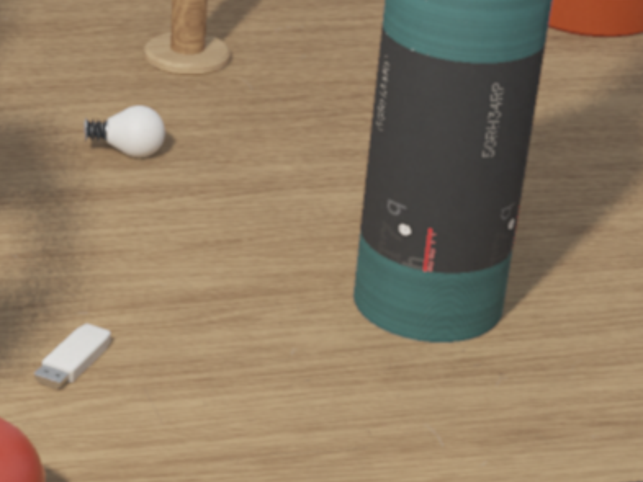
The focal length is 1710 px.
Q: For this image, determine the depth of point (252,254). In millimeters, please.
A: 902
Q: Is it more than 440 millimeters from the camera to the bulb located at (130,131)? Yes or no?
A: yes
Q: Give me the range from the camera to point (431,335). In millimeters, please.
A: 840
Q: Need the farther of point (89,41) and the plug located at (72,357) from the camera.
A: point (89,41)
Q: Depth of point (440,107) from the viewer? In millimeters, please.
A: 780
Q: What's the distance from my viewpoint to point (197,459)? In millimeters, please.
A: 744
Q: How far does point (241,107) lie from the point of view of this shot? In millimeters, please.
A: 1057
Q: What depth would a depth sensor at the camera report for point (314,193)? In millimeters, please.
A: 966
